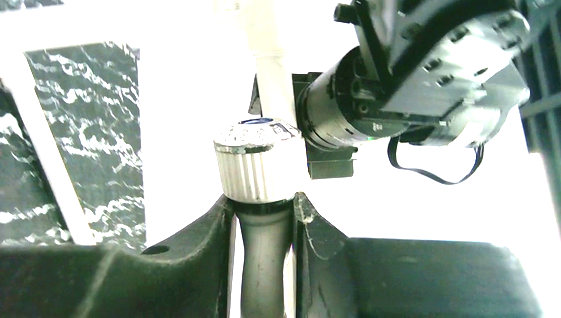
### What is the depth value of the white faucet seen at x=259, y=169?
That's 11.0 cm.

